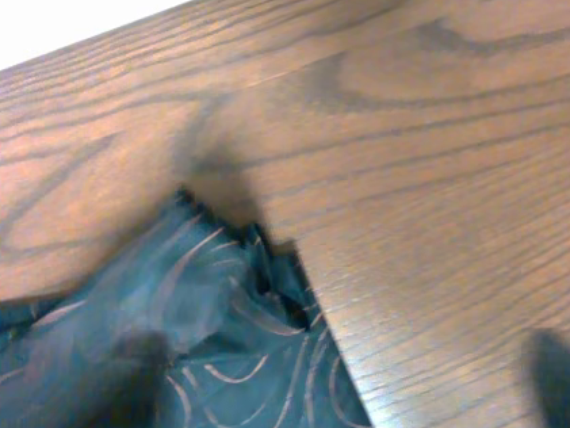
<question>Estimate how far the lined fabric at x=195, y=295 sits to the left or right of the gripper tips.
a. right 87 mm
b. left 87 mm</question>
<answer>b</answer>
<question>find the forward offset of the lined fabric at x=195, y=295 from the fingertips along the approach axis
a. 48 mm
b. 68 mm
c. 96 mm
d. 136 mm</question>
<answer>d</answer>
